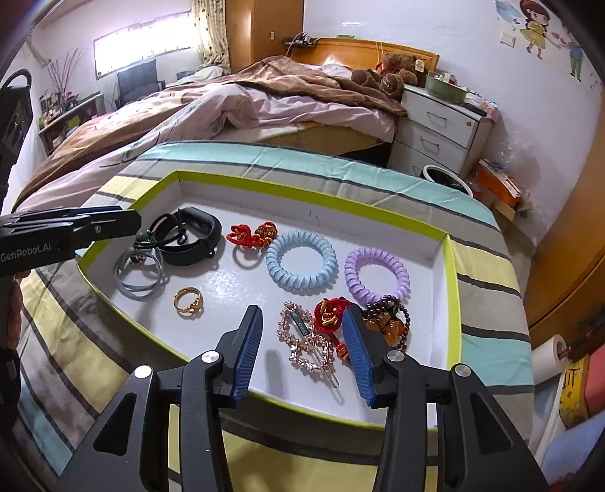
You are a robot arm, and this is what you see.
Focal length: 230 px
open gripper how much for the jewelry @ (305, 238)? 5.2 centimetres
